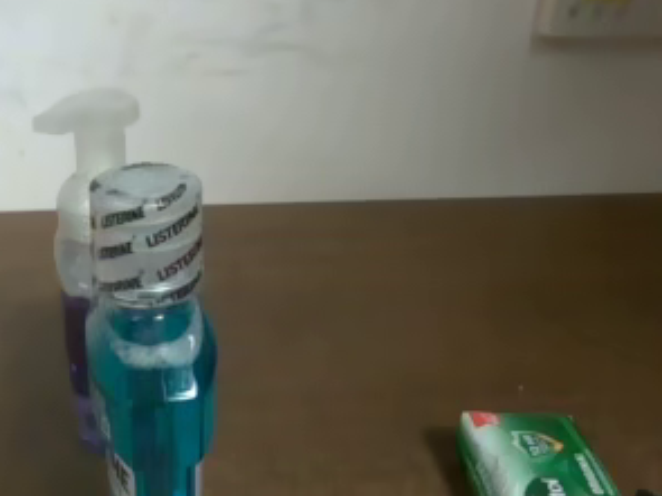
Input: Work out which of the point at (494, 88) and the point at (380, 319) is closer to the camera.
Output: The point at (380, 319).
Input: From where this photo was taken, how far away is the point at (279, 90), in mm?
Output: 610 mm.
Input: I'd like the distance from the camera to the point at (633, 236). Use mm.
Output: 643 mm.
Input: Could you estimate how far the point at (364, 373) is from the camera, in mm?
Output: 428 mm.
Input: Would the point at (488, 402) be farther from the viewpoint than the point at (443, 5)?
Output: Nope.
